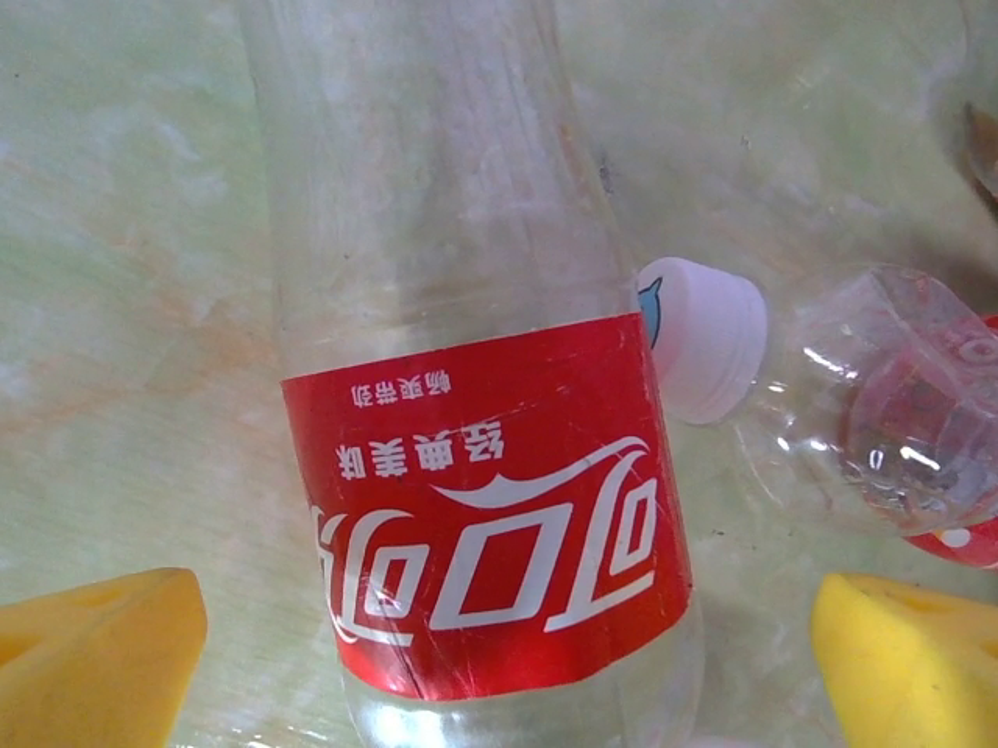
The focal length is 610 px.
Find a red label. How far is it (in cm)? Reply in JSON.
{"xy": [484, 532], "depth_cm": 7.7}
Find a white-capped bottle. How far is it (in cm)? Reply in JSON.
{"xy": [875, 407], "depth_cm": 12.1}
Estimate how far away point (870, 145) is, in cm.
18.0
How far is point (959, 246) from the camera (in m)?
0.191
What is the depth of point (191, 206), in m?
0.121
